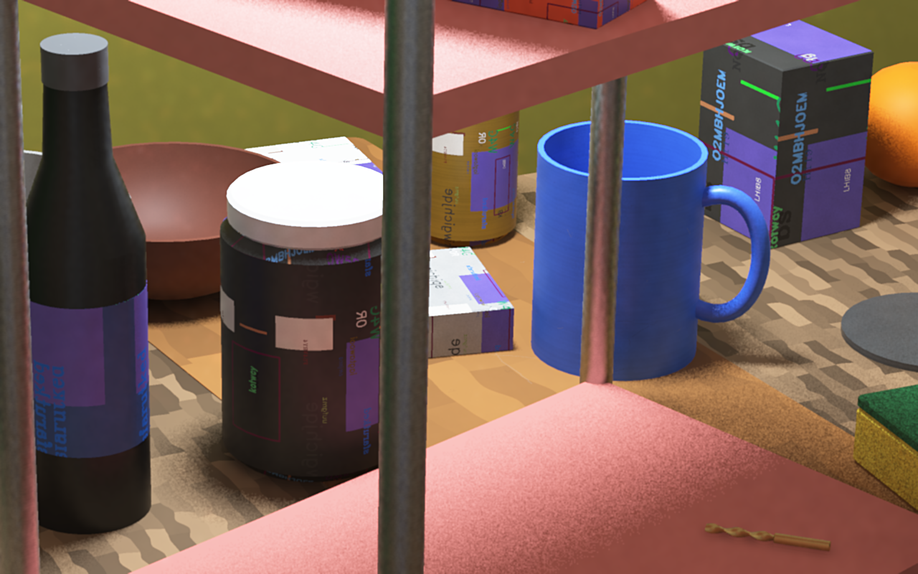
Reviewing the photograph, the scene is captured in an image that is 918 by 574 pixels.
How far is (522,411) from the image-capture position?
1.459m

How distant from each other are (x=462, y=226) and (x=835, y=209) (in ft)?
0.732

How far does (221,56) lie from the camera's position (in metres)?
1.057

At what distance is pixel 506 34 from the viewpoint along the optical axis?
1.060 metres

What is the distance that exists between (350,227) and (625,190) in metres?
0.184

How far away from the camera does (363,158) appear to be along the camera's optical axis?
1.750 metres

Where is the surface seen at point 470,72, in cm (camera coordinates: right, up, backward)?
(0.4, 7.5, -102.0)

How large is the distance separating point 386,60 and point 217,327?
0.620 metres

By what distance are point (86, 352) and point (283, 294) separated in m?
0.102

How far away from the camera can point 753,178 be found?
1704mm

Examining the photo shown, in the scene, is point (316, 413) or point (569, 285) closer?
point (316, 413)

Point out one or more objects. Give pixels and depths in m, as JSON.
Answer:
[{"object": "jar", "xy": [302, 320], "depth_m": 1.378}, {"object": "mug", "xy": [645, 250], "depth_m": 1.504}]

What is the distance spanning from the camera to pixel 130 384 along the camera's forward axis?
4.418 feet

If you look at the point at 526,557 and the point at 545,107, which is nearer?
the point at 526,557

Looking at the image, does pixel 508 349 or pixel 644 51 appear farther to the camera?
pixel 508 349

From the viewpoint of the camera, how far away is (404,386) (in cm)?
102.4

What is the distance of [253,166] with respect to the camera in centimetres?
168.2

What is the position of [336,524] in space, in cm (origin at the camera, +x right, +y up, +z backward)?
(-5.6, -10.9, -134.5)
